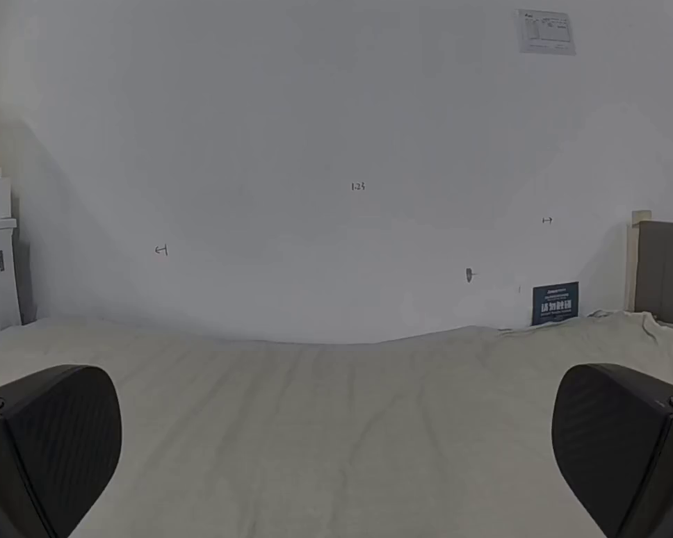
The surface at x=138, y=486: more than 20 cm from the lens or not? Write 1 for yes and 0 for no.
1
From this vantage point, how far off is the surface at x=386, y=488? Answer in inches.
21.4 in.
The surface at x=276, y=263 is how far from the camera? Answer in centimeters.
121.9 cm.
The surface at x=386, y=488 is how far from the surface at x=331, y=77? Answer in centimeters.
108.0 cm.
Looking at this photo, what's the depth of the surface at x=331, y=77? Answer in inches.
43.6 in.
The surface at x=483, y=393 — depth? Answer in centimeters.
79.7 cm.
